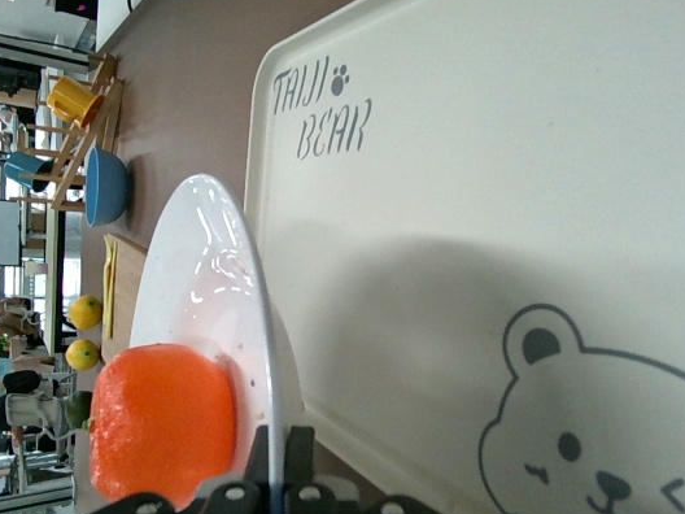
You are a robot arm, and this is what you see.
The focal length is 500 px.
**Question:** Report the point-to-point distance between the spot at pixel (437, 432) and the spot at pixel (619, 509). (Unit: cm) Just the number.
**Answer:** 8.5

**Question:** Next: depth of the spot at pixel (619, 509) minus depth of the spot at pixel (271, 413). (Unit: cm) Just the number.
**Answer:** 4.0

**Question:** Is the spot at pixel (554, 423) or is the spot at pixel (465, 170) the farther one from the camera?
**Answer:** spot at pixel (465, 170)

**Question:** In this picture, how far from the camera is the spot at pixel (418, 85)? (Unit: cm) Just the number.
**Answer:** 26.6

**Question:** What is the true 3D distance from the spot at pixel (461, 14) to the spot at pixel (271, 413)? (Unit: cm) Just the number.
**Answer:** 20.6

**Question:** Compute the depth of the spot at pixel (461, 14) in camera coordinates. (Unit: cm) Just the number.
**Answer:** 24.3

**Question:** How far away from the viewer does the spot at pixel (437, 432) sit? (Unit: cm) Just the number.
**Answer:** 24.2

